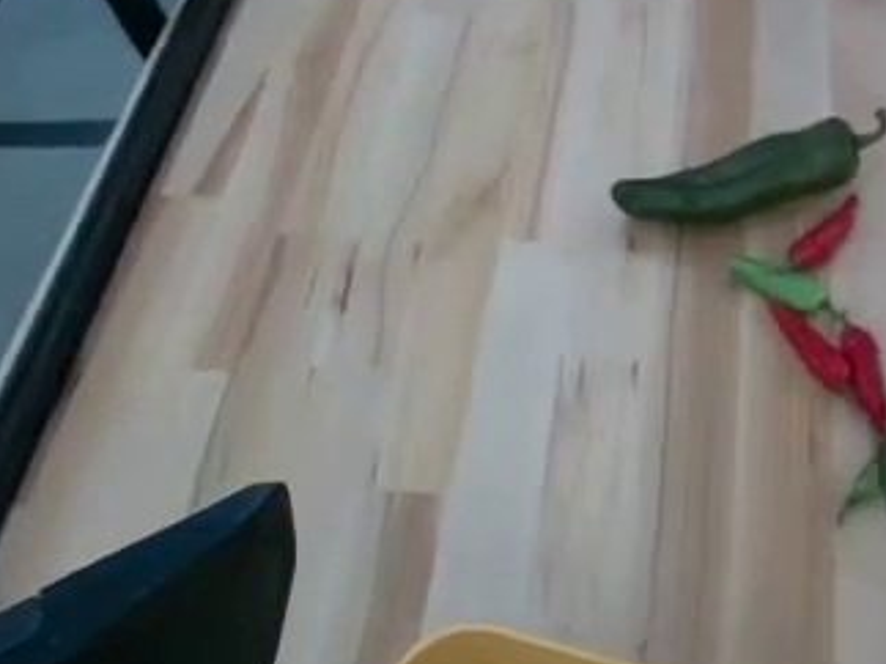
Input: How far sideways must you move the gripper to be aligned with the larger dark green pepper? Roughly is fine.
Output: right by 100 mm
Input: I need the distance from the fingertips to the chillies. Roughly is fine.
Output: 342 mm
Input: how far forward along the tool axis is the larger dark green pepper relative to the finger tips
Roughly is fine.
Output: 368 mm
